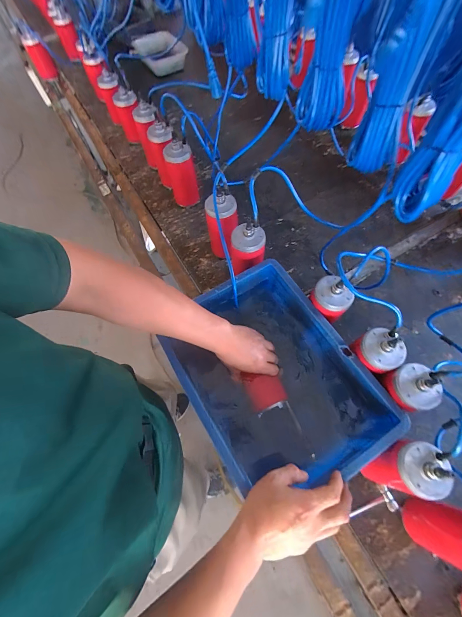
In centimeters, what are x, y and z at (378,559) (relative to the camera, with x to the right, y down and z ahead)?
(26.6, 45.0, 47.6)

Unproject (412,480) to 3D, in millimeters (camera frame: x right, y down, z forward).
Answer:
(263, 249, 386)

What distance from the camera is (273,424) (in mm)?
525

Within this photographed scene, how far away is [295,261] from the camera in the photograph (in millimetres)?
742

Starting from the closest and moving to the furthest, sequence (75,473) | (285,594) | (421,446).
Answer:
(75,473) < (421,446) < (285,594)

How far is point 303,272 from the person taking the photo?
72.9 cm

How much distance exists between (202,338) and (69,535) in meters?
0.284

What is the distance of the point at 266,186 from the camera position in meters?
0.767

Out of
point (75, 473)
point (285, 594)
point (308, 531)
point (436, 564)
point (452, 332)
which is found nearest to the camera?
point (75, 473)

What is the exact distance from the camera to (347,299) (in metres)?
0.508

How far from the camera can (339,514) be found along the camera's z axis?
0.356 metres

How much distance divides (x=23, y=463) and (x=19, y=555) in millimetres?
51

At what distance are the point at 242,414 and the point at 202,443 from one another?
0.871 meters

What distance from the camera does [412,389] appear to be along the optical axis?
435 mm

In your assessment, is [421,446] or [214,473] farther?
[214,473]

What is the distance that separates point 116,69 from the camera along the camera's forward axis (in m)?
0.809

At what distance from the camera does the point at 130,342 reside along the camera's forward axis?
1363 mm

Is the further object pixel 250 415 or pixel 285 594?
pixel 285 594

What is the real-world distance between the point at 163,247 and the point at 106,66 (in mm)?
588

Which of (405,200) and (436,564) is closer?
(405,200)

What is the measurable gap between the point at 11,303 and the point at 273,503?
0.392 meters

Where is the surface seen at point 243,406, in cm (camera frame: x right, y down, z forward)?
(2.5, 19.4, 52.5)

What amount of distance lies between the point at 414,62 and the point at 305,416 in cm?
54.9
